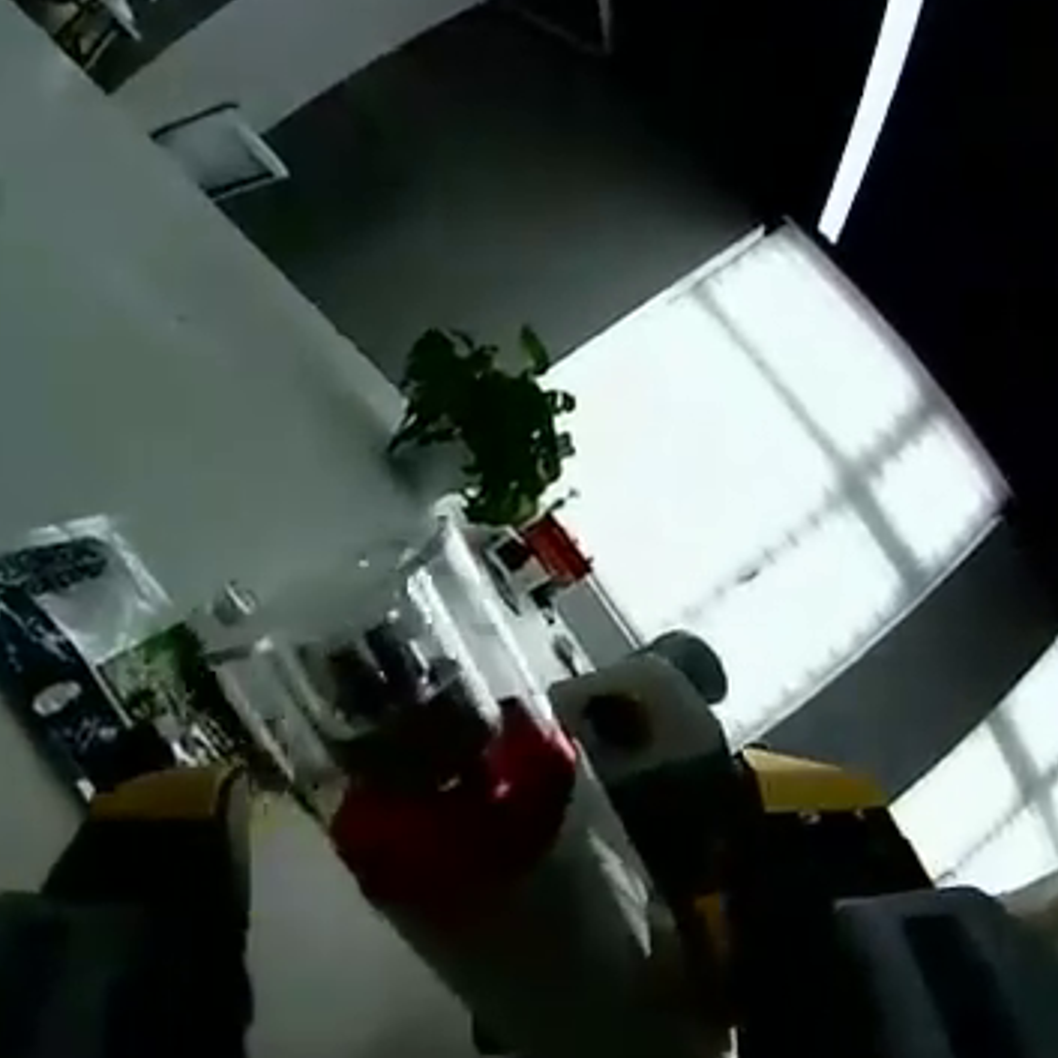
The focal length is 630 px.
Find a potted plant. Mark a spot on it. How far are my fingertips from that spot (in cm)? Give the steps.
Where the fingertips would meet: at (479, 722), depth ≈ 12.4 cm
Potted plant: at (496, 418), depth ≈ 106.1 cm
Ahead = object depth - fingertip depth = 106.1 - 12.4 = 93.7 cm
Right of the fingertips ≈ 0.9 cm
Down from the fingertips ≈ -15.2 cm
Total distance = sqrt(ahead^2 + right^2 + down^2) = sqrt(93.7^2 + 0.9^2 + (-15.2)^2) = 94.9 cm
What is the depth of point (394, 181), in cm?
295.7
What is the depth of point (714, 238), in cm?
268.2
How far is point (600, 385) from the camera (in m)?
2.686
